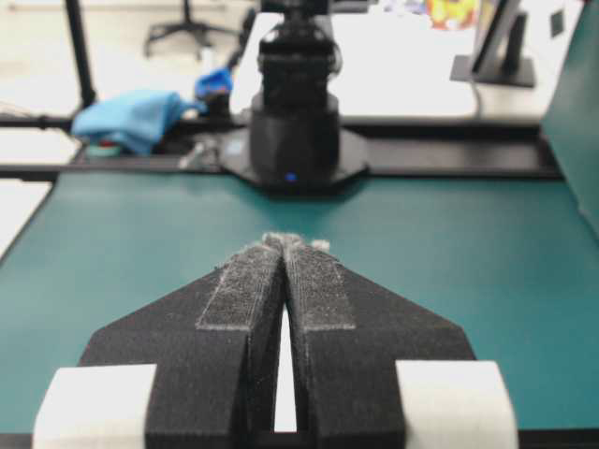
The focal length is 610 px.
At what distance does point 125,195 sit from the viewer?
794mm

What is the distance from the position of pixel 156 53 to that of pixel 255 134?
9.672 feet

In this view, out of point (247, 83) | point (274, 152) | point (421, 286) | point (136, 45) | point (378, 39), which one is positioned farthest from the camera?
point (136, 45)

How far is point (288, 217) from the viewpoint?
74.2 centimetres

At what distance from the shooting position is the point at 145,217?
74.6 centimetres

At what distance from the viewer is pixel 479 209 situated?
76.0 cm

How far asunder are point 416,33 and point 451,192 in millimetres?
751

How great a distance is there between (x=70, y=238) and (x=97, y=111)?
9.89 inches

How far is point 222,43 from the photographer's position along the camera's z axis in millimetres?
3501

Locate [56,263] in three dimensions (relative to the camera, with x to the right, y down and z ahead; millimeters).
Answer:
(-262, 33, 667)

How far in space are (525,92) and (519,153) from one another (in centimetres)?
23.6

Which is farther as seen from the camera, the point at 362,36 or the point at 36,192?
the point at 362,36

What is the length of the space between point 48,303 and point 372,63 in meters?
0.828

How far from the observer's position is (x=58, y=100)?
2.864 metres

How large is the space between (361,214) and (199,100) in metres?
0.346

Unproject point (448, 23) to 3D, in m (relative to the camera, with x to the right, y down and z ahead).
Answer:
(0.372, -0.509, 1.477)

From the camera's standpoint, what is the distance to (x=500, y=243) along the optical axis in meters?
0.691

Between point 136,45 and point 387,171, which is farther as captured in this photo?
point 136,45

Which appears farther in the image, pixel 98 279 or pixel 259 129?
pixel 259 129

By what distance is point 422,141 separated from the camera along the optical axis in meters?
0.917

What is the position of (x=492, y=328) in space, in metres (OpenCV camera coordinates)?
(0.184, 0.089, 0.568)

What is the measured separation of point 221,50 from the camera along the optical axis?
11.098 feet

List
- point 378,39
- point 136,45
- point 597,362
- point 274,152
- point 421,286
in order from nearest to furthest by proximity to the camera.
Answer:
1. point 597,362
2. point 421,286
3. point 274,152
4. point 378,39
5. point 136,45
